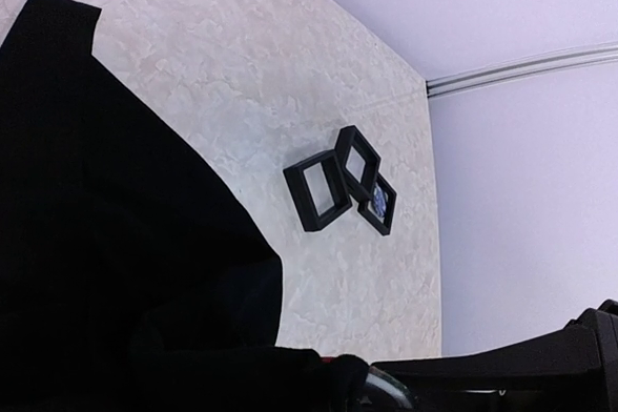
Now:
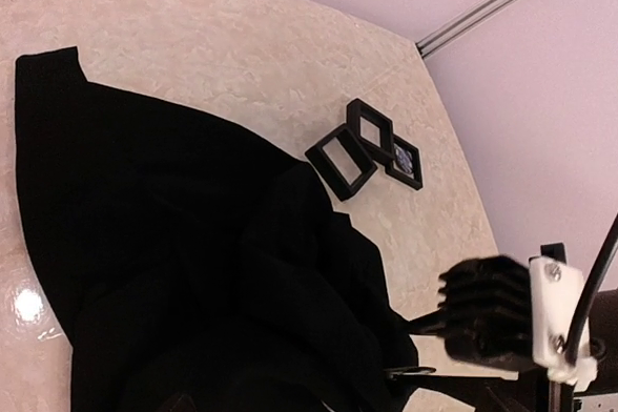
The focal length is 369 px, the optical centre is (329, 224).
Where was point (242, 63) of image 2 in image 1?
[249, 52]
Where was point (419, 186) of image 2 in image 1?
[386, 232]
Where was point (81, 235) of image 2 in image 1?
[16, 207]
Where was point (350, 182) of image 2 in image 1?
[320, 213]
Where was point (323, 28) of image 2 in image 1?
[343, 40]
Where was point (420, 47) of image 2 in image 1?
[429, 87]
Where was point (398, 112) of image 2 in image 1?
[388, 149]
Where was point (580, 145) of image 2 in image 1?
[554, 235]
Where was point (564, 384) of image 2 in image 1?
out of view
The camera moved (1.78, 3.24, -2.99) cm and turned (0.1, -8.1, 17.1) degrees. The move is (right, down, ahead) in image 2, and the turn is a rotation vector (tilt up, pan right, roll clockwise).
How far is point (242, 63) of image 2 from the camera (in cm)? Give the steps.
In image 1: (249, 52)
Lens distortion: too large to triangulate
Depth by eye ≈ 37.6 cm
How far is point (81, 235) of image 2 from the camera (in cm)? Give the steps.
In image 1: (16, 207)
Lens distortion: too large to triangulate
Depth by eye ≈ 21.1 cm
